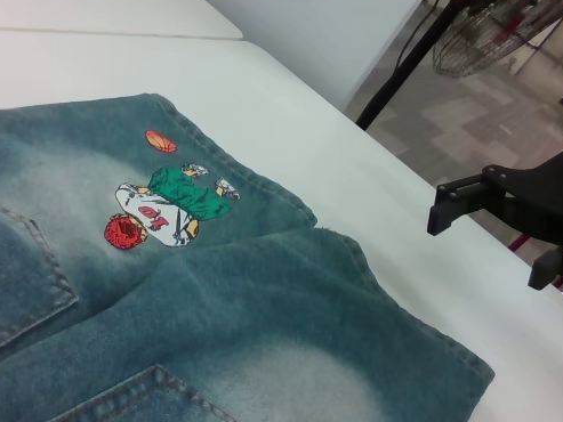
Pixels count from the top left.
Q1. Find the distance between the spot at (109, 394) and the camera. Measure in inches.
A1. 11.9 inches.

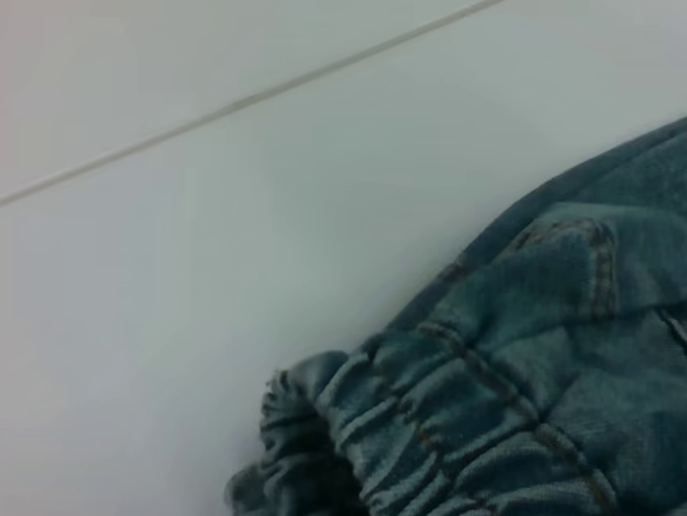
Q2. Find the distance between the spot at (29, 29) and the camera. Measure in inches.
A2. 14.4 inches.

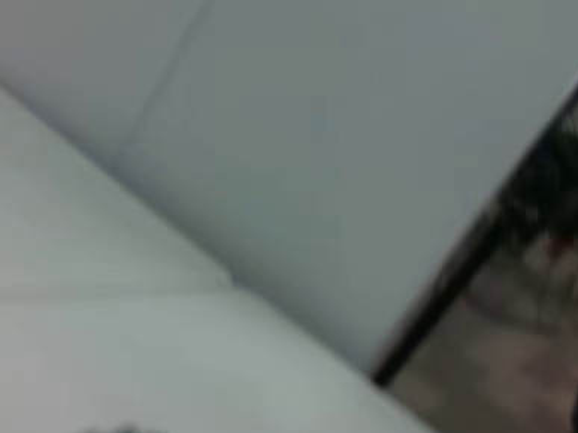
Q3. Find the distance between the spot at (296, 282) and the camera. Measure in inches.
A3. 38.9 inches.

